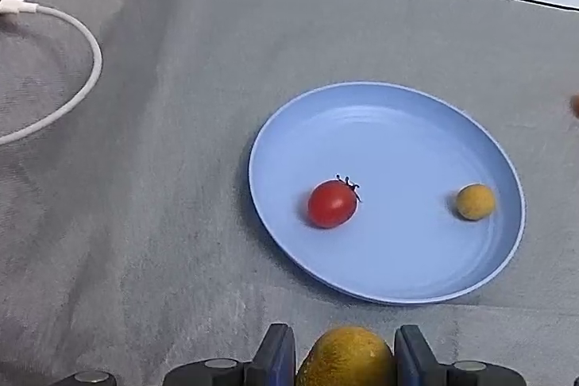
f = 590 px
When carrying the yellow-green fruit at (x=345, y=380) past obstacles, does the arm need more clearance than with the blue plate at (x=411, y=150)?
no
Looking at a transparency of this image from its reverse side, is the blue plate at (x=411, y=150) to the right or left?
left
